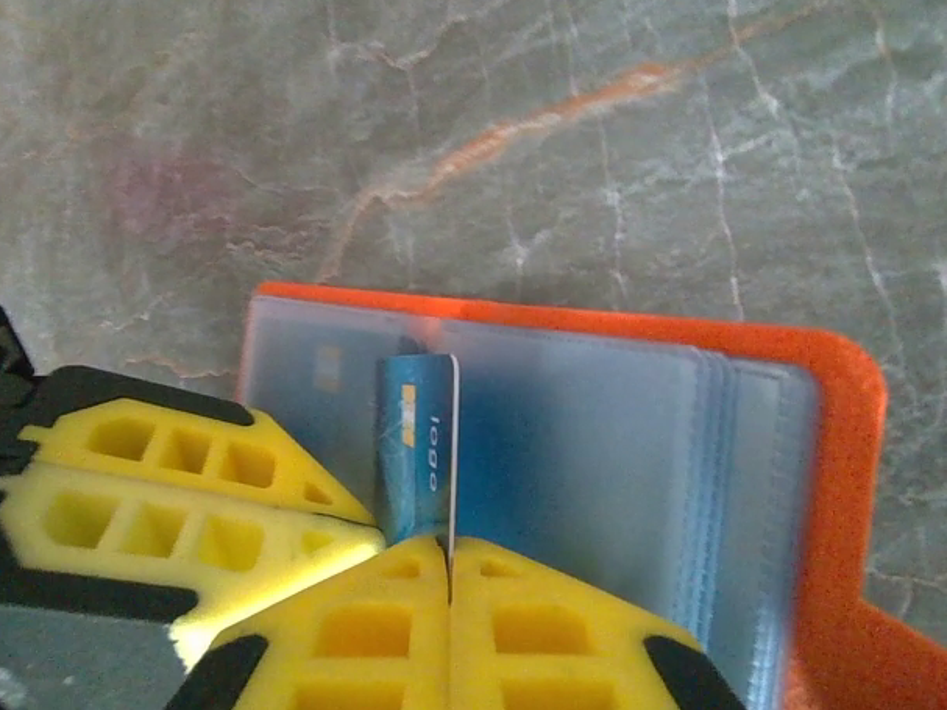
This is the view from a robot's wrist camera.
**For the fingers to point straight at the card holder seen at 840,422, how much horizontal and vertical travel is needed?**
right by 2.2 inches, up by 0.9 inches

